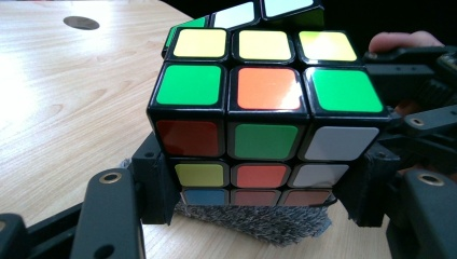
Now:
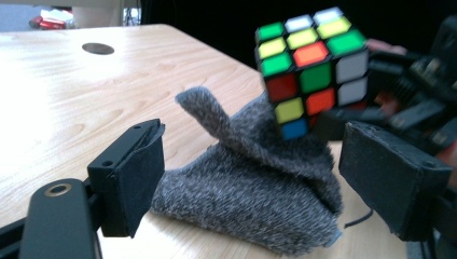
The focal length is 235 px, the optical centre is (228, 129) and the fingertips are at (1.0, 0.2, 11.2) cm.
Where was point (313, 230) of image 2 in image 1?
[301, 220]
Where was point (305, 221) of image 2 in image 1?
[293, 211]
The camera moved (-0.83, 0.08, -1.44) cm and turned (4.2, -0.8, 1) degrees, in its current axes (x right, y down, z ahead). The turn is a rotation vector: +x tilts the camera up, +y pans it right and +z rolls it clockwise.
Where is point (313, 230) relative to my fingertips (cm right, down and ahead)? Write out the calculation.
In image 1: (301, 220)
Lens distortion: small
Corrected for the turn = (301, 220) rotated by (-4.2, 0.8, -1) degrees = (309, 240)
Shift in y = 240 − 230 = 10 px
Pixels from centre = 240 − 129 = 111 px
Depth = (focal length × move down − pixels from centre × move ahead) / shift = (235 × 0.08 − 111 × (-1.44)) / 10 = (18.8 − (-159.84)) / 10 = 178.64 / 10 = 17.9 cm
Right of the camera = (x − centre x) × depth / focal length = (313 − 228) × 17.9 / 235 = 6.5 cm
Down from the camera = (y − centre y) × depth / focal length = (230 − 129) × 17.9 / 235 = 7.7 cm
From the fingertips = (right, down, depth) − fingertips = (6.5, 7.7, 17.9) − (1.0, 0.2, 11.2) = (5.5, 7.5, 6.7) cm
Between the fingers? no
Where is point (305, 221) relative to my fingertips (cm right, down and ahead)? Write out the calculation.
In image 1: (293, 211)
Lens distortion: small
Corrected for the turn = (293, 211) rotated by (-4.2, 0.8, -1) degrees = (300, 230)
Shift in y = 230 − 221 = 9 px, too small to triangulate
Depth ≈ 18.6 cm
Right of the camera = (x − centre x) × depth / focal length = (305 − 228) × 18.6 / 235 = 6.1 cm
Down from the camera = (y − centre y) × depth / focal length = (221 − 129) × 18.6 / 235 = 7.3 cm
From the fingertips = (right, down, depth) − fingertips = (6.1, 7.3, 18.6) − (1.0, 0.2, 11.2) = (5.1, 7.1, 7.4) cm
Between the fingers? no
